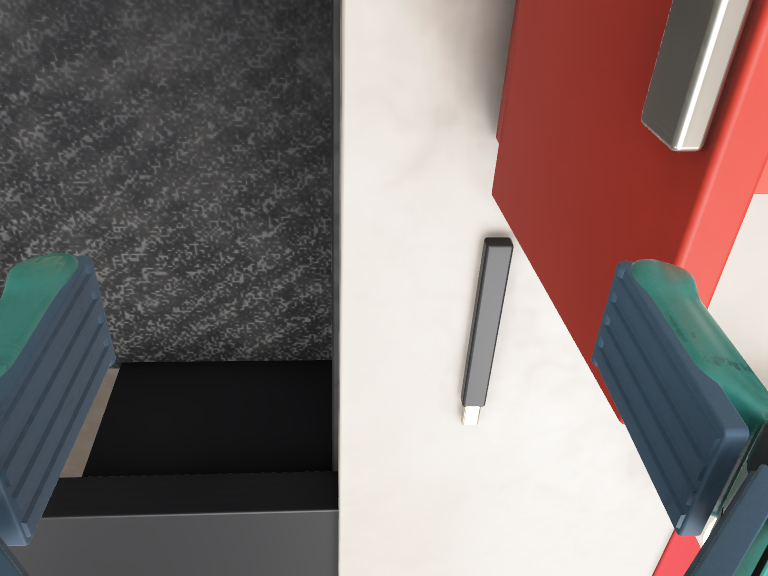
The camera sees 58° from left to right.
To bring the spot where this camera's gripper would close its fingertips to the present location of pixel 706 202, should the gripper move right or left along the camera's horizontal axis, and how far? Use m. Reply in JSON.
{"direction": "right", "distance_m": 0.078}

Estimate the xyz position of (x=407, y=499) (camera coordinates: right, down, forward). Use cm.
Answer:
(1.8, 16.4, 54.0)

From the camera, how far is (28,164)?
0.581 meters

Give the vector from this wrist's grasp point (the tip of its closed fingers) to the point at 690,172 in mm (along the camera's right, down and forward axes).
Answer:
(76, -31, 26)

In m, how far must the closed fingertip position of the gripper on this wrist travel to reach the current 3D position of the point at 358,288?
0.281

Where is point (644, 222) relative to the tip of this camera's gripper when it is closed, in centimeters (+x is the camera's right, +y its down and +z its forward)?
(7.3, -2.1, 4.7)

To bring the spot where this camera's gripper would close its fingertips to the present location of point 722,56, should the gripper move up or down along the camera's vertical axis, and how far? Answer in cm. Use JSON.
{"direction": "up", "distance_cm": 5.1}

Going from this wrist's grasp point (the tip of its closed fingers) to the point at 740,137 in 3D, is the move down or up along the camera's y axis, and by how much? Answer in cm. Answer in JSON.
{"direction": "up", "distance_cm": 3.6}

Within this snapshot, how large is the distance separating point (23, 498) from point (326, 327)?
1.982ft

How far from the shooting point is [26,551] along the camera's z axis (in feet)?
1.855

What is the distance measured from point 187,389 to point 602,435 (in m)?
0.395

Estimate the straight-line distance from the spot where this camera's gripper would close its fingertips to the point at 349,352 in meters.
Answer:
0.313

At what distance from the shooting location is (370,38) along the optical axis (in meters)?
0.330

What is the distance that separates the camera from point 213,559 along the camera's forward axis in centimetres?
58.8

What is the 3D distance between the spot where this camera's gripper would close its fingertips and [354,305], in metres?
0.288

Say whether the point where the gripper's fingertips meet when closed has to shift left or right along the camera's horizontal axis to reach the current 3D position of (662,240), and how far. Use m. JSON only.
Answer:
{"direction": "right", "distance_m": 0.075}

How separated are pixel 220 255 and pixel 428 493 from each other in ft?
0.936

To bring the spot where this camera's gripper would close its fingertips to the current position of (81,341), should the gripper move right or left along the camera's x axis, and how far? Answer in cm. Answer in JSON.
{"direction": "left", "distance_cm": 4.7}

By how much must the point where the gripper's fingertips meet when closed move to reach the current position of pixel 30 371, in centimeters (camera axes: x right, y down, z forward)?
(-4.7, 0.9, -3.3)

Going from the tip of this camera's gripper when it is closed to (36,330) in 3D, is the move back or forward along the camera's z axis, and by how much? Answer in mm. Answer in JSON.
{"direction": "back", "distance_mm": 28}
